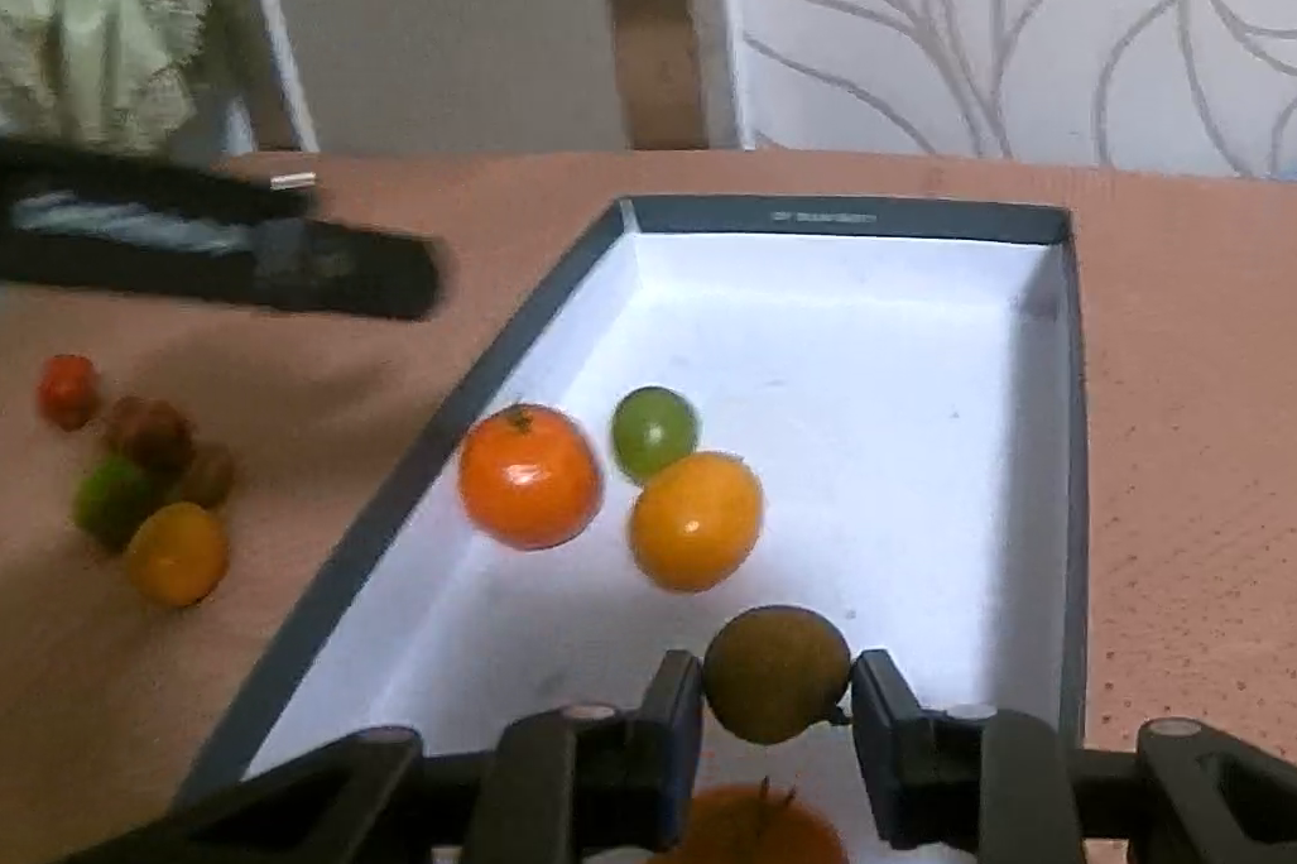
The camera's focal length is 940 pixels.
Comparing how far the brown nut at (211, 473) and the orange fruit at (695, 518) are from the camera, the farther is the brown nut.
The width of the orange fruit at (695, 518) is 3.7 cm.
The estimated distance from the brown nut at (211, 473) to the orange fruit at (695, 518) is 19.0 cm.
